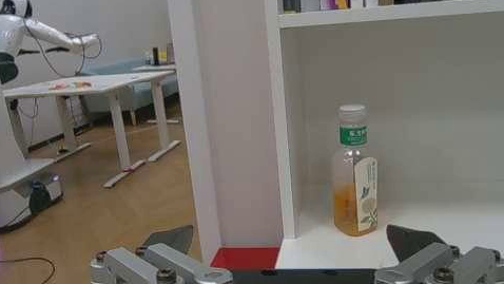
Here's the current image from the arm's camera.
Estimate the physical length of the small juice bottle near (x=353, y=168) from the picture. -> 20.1 cm
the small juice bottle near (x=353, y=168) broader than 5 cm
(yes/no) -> Yes
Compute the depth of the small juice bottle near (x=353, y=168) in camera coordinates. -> 60.8 cm
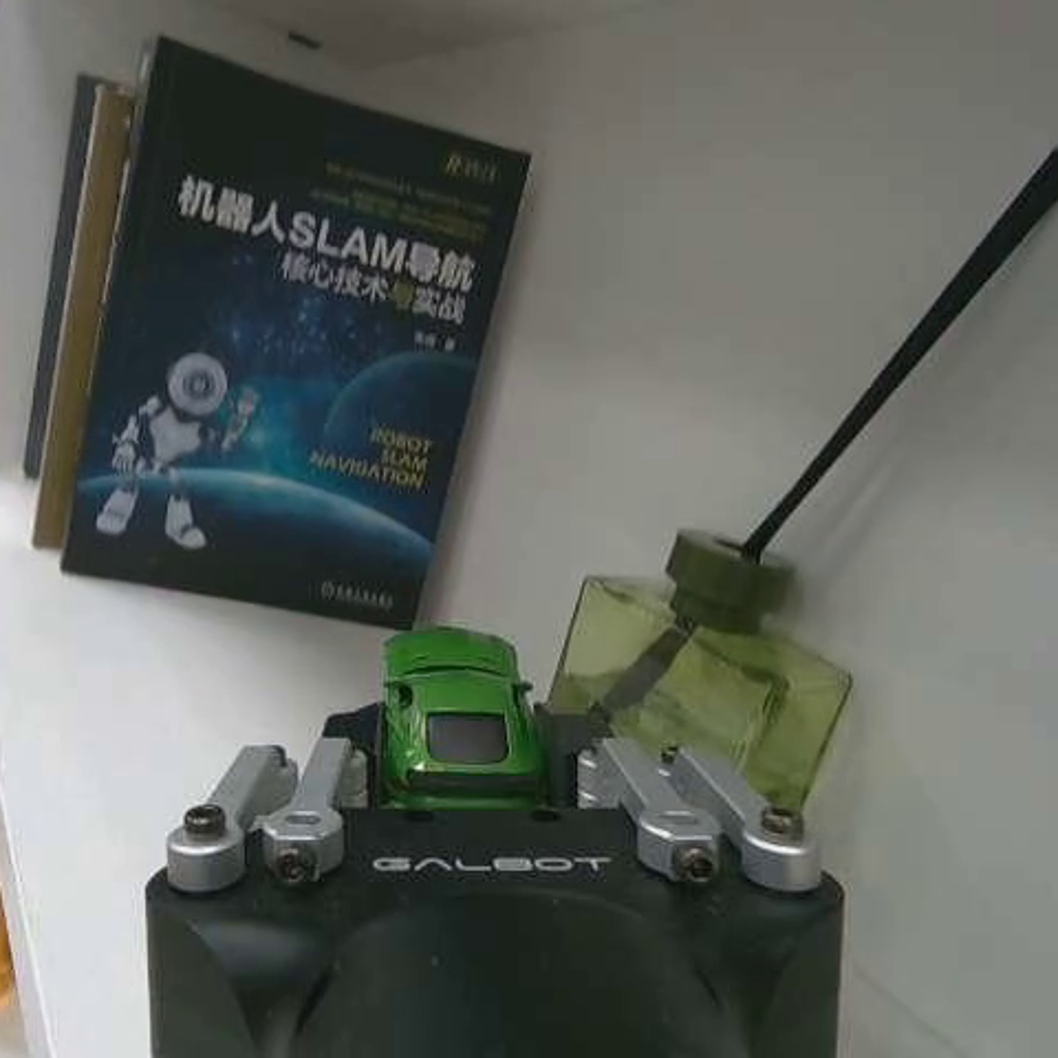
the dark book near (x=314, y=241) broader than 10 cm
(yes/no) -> Yes
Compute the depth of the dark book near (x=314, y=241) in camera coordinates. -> 41.6 cm
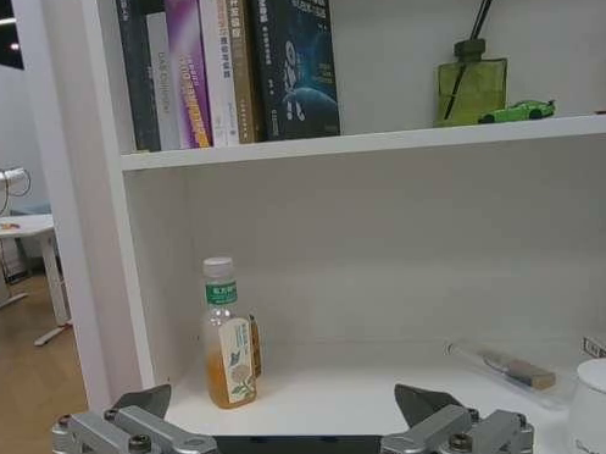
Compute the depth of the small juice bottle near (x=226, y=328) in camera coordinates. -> 60.8 cm
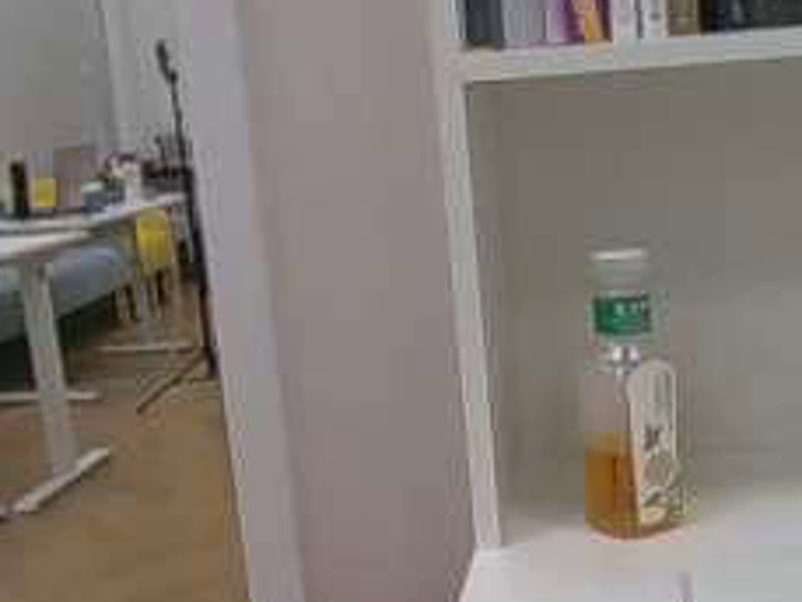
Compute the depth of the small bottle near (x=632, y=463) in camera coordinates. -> 94.8 cm
